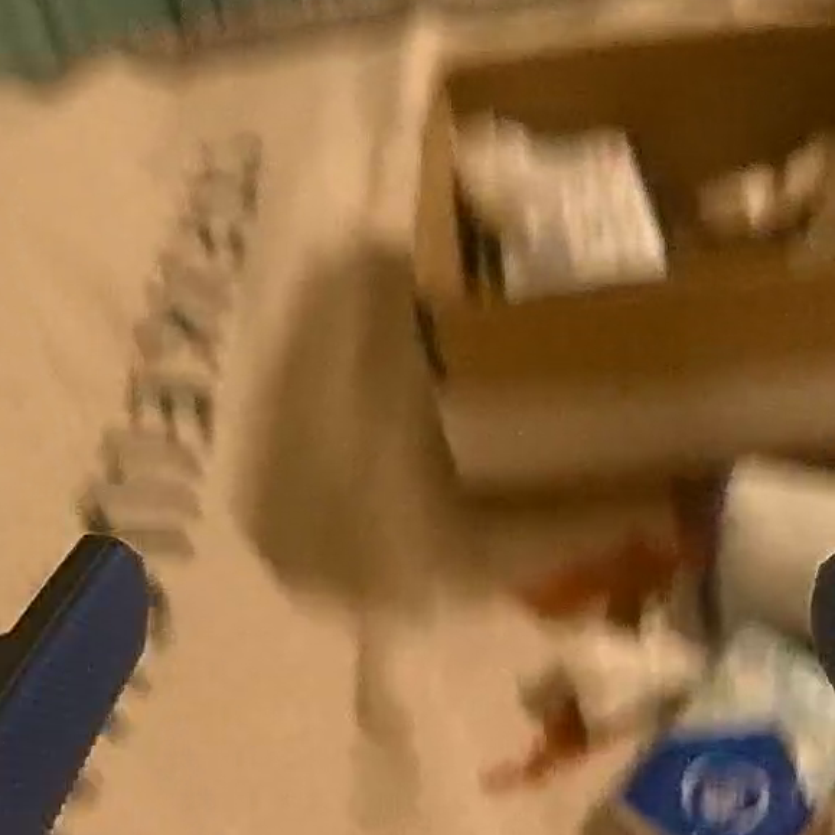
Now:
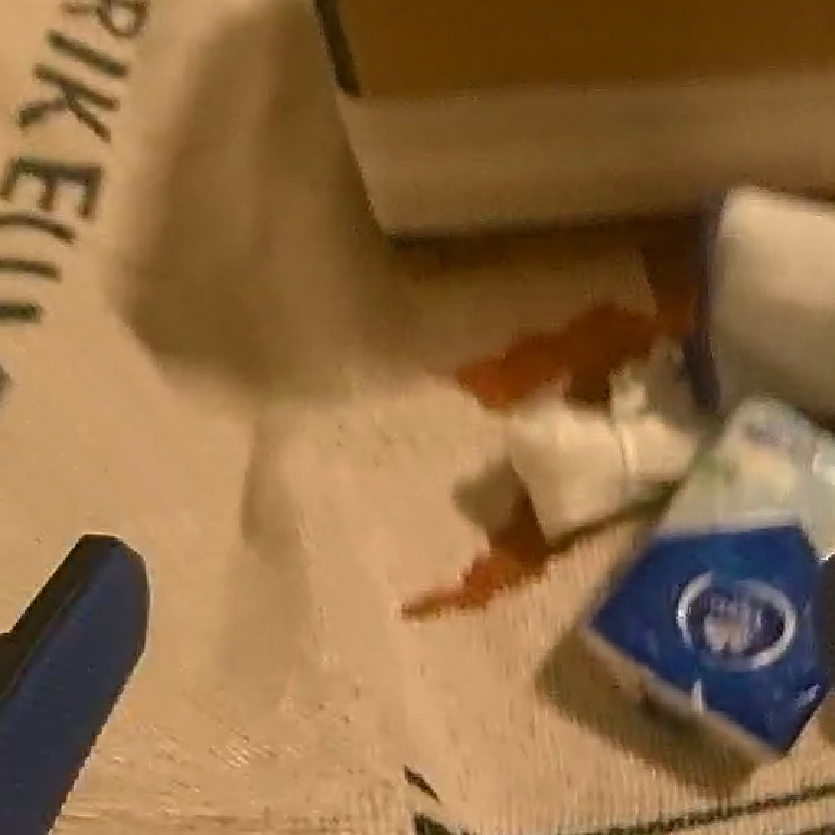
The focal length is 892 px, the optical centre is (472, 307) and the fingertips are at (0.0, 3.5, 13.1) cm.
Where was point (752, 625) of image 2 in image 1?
[738, 792]
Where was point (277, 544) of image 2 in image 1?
[384, 732]
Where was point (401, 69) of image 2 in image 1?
[480, 364]
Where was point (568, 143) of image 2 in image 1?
[612, 413]
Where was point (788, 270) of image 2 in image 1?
[776, 536]
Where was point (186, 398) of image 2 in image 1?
[303, 609]
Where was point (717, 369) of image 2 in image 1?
[721, 605]
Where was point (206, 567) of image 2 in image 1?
[329, 747]
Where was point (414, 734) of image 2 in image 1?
out of view
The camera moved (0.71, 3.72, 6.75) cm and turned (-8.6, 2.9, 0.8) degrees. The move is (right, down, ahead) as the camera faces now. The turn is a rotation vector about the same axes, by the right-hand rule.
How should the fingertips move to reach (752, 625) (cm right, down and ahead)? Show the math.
Same point in image 1: (738, 792)
Lens distortion: too large to triangulate
Depth: about 17.3 cm
Right of the camera: about 5.9 cm
Down from the camera: about 6.7 cm
From the fingertips = (right, down, depth) - fingertips = (5.9, 6.7, 17.3) - (0.0, 3.5, 13.1) = (5.9, 3.2, 4.2) cm
Between the fingers? no
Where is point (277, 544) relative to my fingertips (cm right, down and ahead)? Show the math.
Same point in image 1: (384, 732)
Lens distortion: noticeable, but triangulation still works here
With the camera's turn undone = (384, 732) rotated by (8.6, -2.9, -0.8) degrees = (349, 581)
Shift in x = 349 - 277 = 72 px
Pixels from centre = 349 - 472 = -123 px
Depth = (focal length * move right - pixels from centre * move ahead) / shift = (892 * 0.71 - (-123) * 6.75) / 72 = (633.32 - (-830.25)) / 72 = 1463.57 / 72 = 20.3 cm
Right of the camera: about -4.6 cm
Down from the camera: about 5.6 cm
From the fingertips = (right, down, depth) - fingertips = (-4.6, 5.6, 20.3) - (0.0, 3.5, 13.1) = (-4.6, 2.1, 7.2) cm
Between the fingers? no
